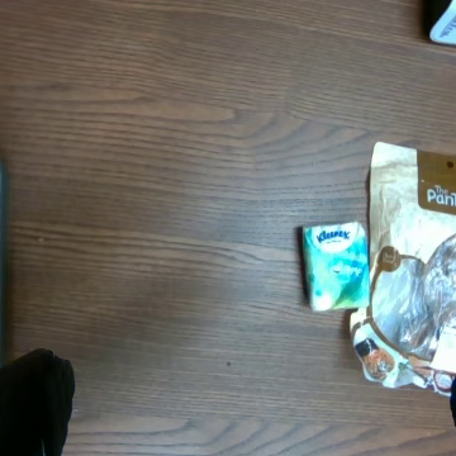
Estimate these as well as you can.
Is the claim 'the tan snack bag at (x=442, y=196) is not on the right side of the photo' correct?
No

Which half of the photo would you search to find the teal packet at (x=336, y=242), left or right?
Right

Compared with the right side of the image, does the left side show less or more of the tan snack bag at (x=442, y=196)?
Less

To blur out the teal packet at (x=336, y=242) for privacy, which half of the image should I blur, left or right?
Right

